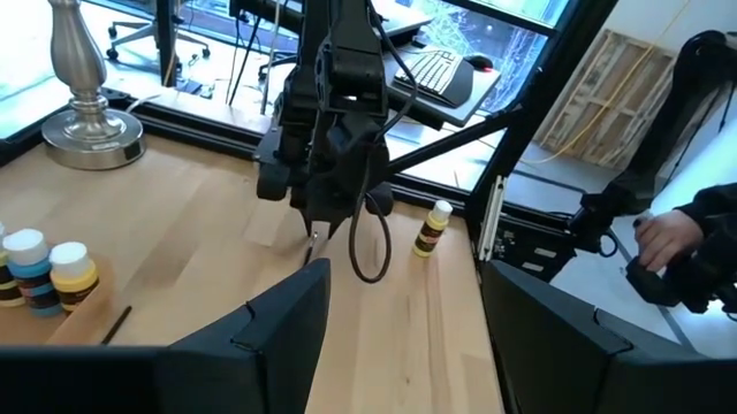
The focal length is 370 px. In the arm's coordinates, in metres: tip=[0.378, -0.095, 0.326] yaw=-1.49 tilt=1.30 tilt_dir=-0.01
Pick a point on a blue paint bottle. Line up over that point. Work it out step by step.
Blue paint bottle: at (24, 245)
Going straight down, the gripper lands: below the image
Gap right in the image ≈ -0.262 m
Gap up in the image ≈ 0.167 m
Image right, in the arm's axes = (cos(yaw), sin(yaw)) = (cos(-1.49), sin(-1.49)) = (0.081, -0.997)
Image up, in the arm's axes = (-sin(yaw), cos(yaw)) = (0.997, 0.081)
Move = gap right * image right + gap up * image up = -0.262 * (0.081, -0.997) + 0.167 * (0.997, 0.081) = (0.145, 0.275) m
New position = tip + move = (0.378, -0.095) + (0.145, 0.275) = (0.523, 0.180) m
Length of the move = sqrt(0.145^2 + 0.275^2) = 0.311 m
Lined up before moving (within 0.02 m)? 0.311 >= 0.02, so no
